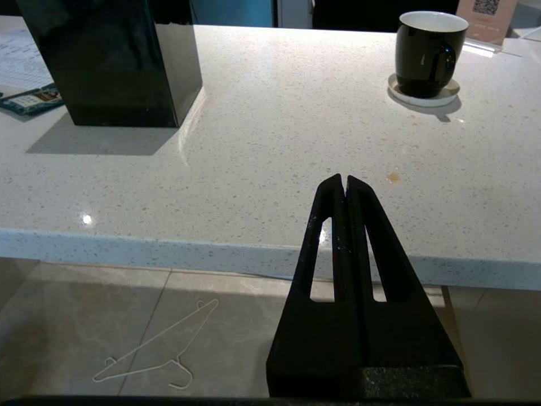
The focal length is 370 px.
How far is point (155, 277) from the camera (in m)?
1.315
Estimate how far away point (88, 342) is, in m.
1.143
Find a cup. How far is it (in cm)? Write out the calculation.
Pixel: (431, 31)
Opposite edges: (395, 49), (457, 59)
Size in the image = sqrt((457 - 395)**2 + (59 - 49)**2) = 63 px
Real size ~ 8.6 cm
Depth = focal length * real size / size in the image = 370 * 8.6 / 63 = 50.5 cm
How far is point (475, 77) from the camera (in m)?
0.608
